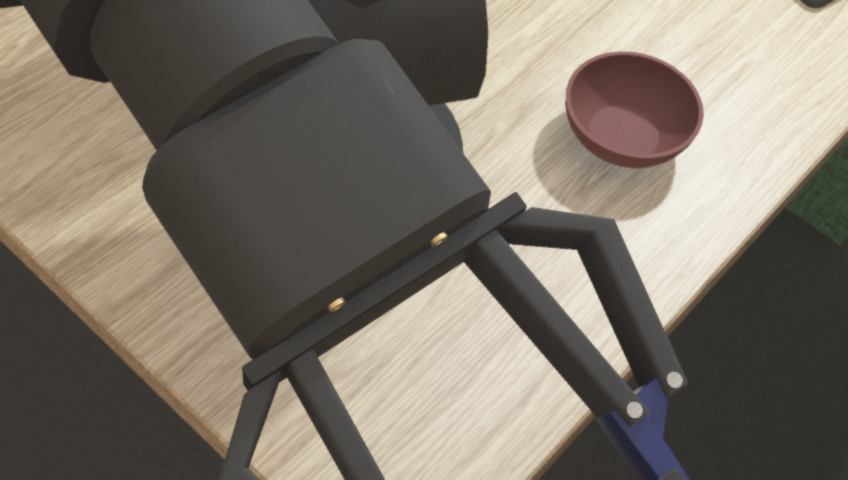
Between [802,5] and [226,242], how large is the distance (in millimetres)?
622

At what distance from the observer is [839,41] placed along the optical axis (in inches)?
29.95

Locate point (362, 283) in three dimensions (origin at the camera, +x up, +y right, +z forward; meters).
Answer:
(-0.012, -0.016, 0.284)

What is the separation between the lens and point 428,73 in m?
0.520

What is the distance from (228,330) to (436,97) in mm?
179

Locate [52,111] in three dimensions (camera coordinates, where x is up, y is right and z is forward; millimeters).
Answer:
(82, -236, 673)

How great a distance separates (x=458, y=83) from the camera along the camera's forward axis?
1.746ft

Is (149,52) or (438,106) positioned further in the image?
(438,106)

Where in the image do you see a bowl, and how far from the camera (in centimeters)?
(633,109), 70.5 centimeters

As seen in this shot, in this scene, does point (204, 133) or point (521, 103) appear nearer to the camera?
point (204, 133)

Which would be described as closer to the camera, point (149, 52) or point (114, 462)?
point (149, 52)

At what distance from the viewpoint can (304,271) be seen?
278 millimetres

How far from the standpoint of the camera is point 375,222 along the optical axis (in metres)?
0.286

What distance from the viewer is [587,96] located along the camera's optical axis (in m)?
0.698

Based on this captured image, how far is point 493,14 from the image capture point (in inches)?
29.53

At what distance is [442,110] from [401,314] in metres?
0.131

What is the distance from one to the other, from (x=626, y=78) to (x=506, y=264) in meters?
0.433

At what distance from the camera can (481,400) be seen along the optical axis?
1.919ft
